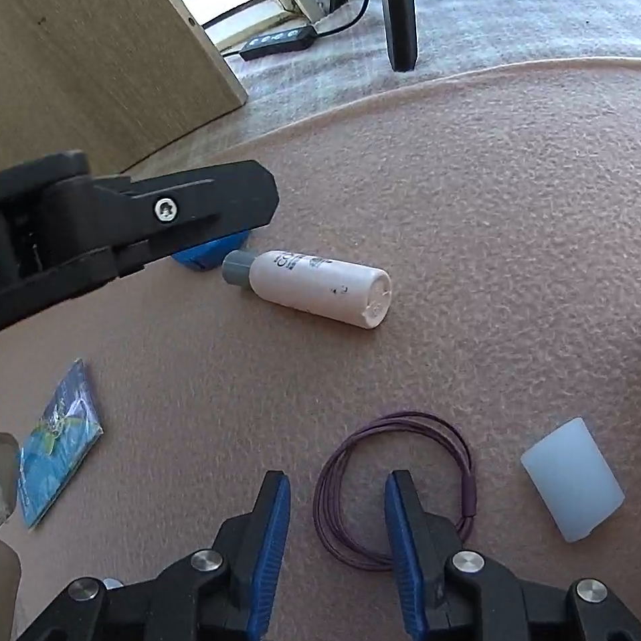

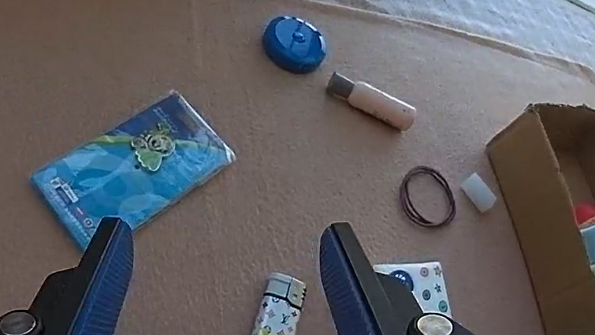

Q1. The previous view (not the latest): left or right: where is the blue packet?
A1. left

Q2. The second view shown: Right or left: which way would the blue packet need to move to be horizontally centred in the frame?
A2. right

